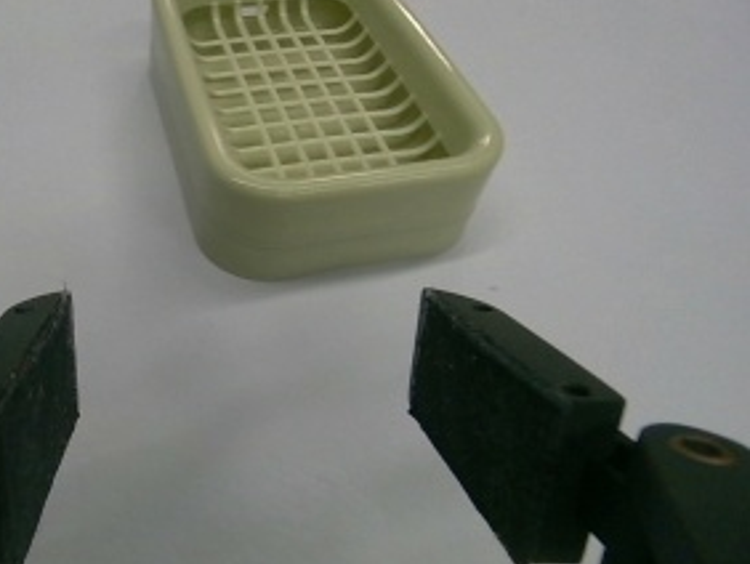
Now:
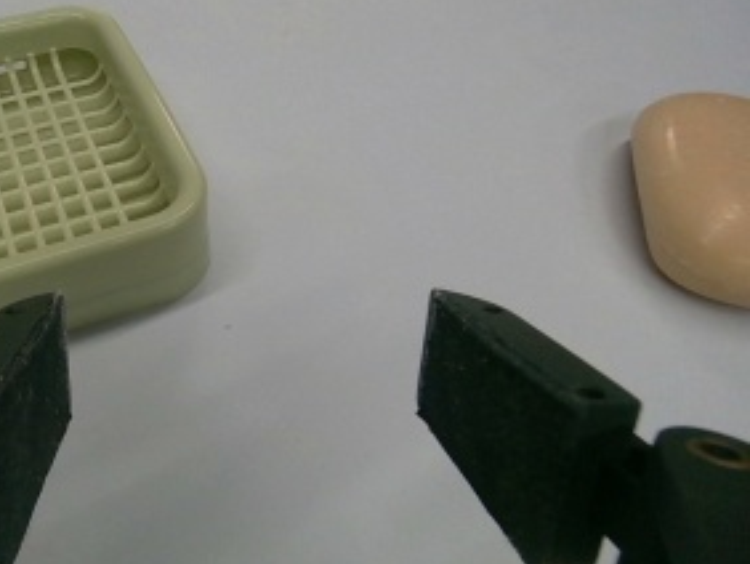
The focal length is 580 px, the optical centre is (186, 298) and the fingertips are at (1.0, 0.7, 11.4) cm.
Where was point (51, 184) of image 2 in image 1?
[315, 122]
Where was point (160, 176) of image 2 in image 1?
[435, 126]
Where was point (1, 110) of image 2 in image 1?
[253, 47]
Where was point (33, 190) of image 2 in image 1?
[296, 125]
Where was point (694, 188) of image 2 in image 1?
out of view
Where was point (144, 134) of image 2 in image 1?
[418, 82]
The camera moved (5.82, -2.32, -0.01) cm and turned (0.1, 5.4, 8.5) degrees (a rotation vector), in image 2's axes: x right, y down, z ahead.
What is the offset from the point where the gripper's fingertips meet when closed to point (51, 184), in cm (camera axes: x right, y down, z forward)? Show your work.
In image 1: (315, 122)
Lens distortion: small
With the camera's turn undone = (315, 122) rotated by (-0.1, -5.4, -8.5) degrees = (232, 113)
Shift in x = 232 - 51 = 181 px
Pixels from centre = 232 - 186 = 46 px
Depth = (focal length * move right - pixels from centre * move ahead) / shift = (580 * 5.82 - 46 * (-0.01)) / 181 = (3375.6 - (-0.46)) / 181 = 3376.06 / 181 = 18.7 cm
Right of the camera = (x - centre x) * depth / focal length = (51 - 186) * 18.7 / 580 = -4.4 cm
Down from the camera = (y - centre y) * depth / focal length = (184 - 298) * 18.7 / 580 = -3.7 cm
From the fingertips = (right, down, depth) - fingertips = (-4.4, -3.7, 18.7) - (1.0, 0.7, 11.4) = (-5.4, -4.4, 7.3) cm
Would closing now pinch that exact spot? no
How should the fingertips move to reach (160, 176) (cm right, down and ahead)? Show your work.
In image 1: (435, 126)
Lens distortion: small
With the camera's turn undone = (435, 126) rotated by (-0.1, -5.4, -8.5) degrees = (346, 103)
Shift in x = 346 - 160 = 186 px
Pixels from centre = 346 - 186 = 160 px
Depth = (focal length * move right - pixels from centre * move ahead) / shift = (580 * 5.82 - 160 * (-0.01)) / 186 = (3375.6 - (-1.6)) / 186 = 3377.2 / 186 = 18.2 cm
Right of the camera = (x - centre x) * depth / focal length = (160 - 186) * 18.2 / 580 = -0.8 cm
Down from the camera = (y - centre y) * depth / focal length = (176 - 298) * 18.2 / 580 = -3.8 cm
From the fingertips = (right, down, depth) - fingertips = (-0.8, -3.8, 18.2) - (1.0, 0.7, 11.4) = (-1.8, -4.5, 6.8) cm
Would closing now pinch that exact spot? no
